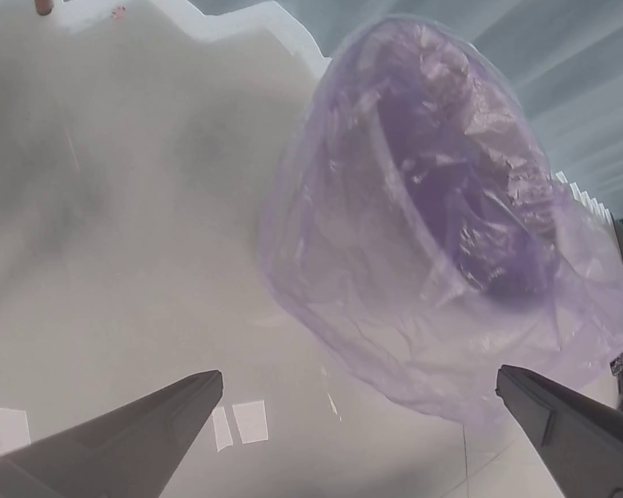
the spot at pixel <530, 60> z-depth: 41.2 cm.
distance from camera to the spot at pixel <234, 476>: 26.8 cm.
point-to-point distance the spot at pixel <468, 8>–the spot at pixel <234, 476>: 69.8 cm.
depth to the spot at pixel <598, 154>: 71.9 cm.
